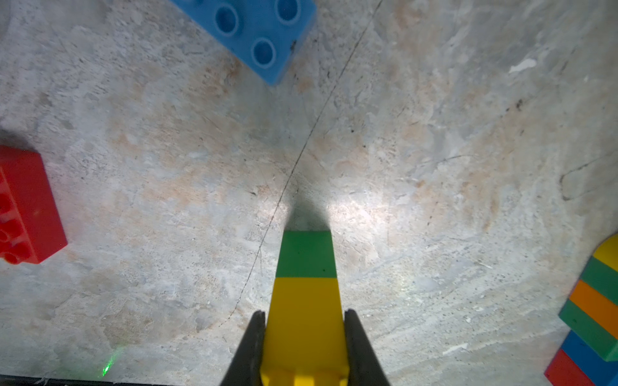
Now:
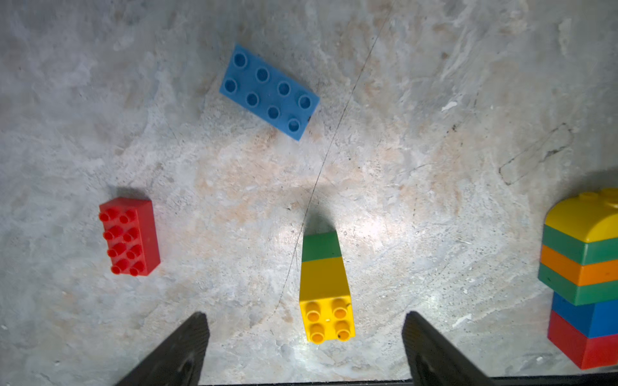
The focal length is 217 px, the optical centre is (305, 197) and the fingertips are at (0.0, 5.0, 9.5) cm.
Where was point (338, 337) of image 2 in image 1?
out of view
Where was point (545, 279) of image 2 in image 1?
[568, 319]
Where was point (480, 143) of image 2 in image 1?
[548, 135]
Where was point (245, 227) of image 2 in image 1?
[188, 211]
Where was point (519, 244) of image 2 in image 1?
[550, 276]
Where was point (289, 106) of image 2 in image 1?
[257, 11]
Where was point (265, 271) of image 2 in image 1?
[217, 271]
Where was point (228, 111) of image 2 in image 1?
[157, 16]
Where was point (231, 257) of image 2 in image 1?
[169, 249]
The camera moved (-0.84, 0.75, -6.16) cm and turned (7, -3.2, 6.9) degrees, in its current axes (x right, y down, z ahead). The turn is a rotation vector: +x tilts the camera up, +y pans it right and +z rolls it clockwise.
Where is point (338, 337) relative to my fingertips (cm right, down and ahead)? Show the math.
In image 1: out of view, so can't triangulate
Estimated depth ≈ 13.5 cm
Right of the camera ≈ 2.1 cm
Down from the camera ≈ 8.2 cm
Offset = (right, down, depth) - fingertips = (2.1, 8.2, 13.5) - (0.0, 5.0, 9.5) = (2.1, 3.2, 4.0) cm
Is that point where the fingertips would close? no
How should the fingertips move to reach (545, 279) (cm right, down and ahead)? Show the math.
In image 1: (568, 319)
Lens distortion: small
Corrected for the turn = (568, 319) rotated by (-7, 3.2, -6.9) degrees = (640, 329)
Disparity in x = 640 - 545 = 95 px
Pixels from centre = 640 - 305 = 335 px
Depth = (focal length * move right - pixels from centre * move ahead) / disparity = (217 * (-0.84) - 335 * (-6.16)) / 95 = (-182.28 - (-2063.6)) / 95 = 1881.32 / 95 = 19.8 cm
Right of the camera ≈ 22.0 cm
Down from the camera ≈ 7.0 cm
Offset = (right, down, depth) - fingertips = (22.0, 7.0, 19.8) - (0.0, 5.0, 9.5) = (22.0, 2.0, 10.3) cm
Is that point where the fingertips would close? no
